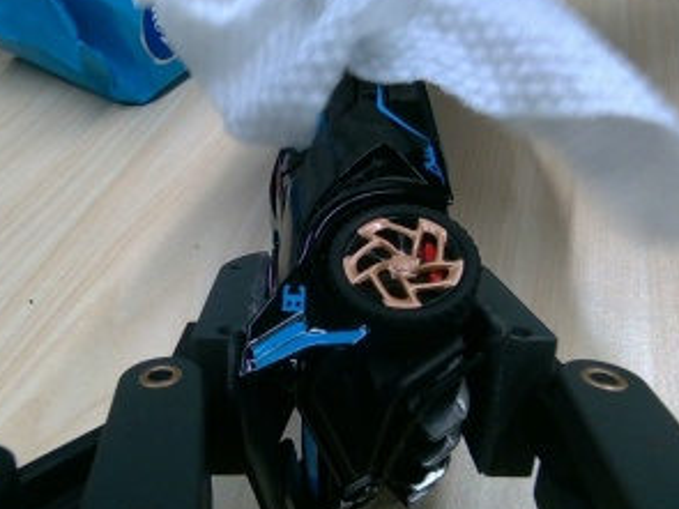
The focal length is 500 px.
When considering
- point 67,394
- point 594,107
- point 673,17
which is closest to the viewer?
point 594,107

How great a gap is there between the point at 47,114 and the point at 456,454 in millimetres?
225

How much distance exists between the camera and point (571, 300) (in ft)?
0.47

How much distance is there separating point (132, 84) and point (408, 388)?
19.5 centimetres

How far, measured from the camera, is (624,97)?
0.327 ft

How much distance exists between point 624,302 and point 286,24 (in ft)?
0.38

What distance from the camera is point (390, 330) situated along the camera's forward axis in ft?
0.23

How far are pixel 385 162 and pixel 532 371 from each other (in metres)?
0.04

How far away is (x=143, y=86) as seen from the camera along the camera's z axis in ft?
0.70

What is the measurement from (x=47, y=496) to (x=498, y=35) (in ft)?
0.36

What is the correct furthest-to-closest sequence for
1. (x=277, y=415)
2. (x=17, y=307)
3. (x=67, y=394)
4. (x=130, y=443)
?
(x=17, y=307)
(x=67, y=394)
(x=277, y=415)
(x=130, y=443)

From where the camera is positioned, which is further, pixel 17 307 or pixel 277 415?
pixel 17 307

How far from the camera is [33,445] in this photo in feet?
0.40

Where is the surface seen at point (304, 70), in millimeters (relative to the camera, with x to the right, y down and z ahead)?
(-8, -40, 109)

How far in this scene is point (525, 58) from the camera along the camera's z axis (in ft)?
0.34

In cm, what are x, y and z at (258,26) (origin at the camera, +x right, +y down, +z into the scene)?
(-1.8, -5.1, 11.1)

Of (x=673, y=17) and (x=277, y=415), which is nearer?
(x=277, y=415)

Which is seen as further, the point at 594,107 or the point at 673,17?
the point at 673,17

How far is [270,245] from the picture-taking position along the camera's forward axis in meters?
0.16

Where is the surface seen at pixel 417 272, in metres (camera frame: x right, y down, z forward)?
(0.011, 0.003, 0.075)

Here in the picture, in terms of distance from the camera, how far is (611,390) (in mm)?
67

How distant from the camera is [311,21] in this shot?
0.11 meters

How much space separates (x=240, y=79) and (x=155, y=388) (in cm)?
7.9
